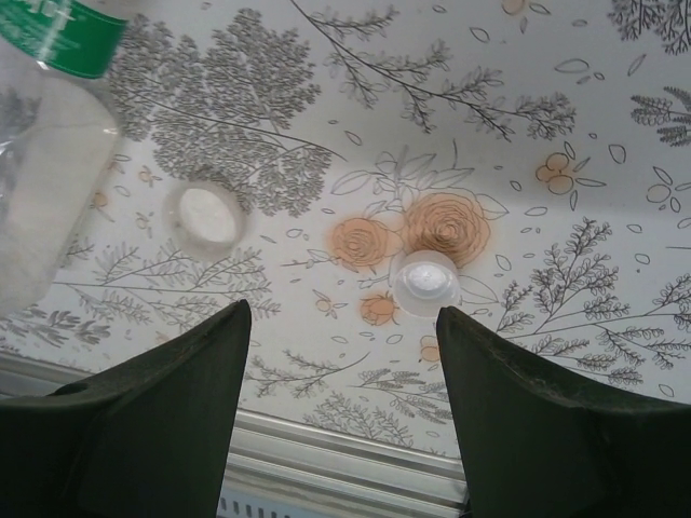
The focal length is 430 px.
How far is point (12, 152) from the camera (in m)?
0.232
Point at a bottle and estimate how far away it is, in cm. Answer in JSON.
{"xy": [58, 126], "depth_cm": 21.7}
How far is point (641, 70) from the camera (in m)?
0.152
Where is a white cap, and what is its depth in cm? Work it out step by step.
Location: (425, 283)
Edge pixels: (393, 284), (459, 284)
Size in pixels = 459 − 393 = 66 px
Actual size ≈ 3.0 cm
Distance from the camera = focal length × actual size / size in pixels = 430 × 3.0 / 66 = 19.5 cm
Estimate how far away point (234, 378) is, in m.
0.128
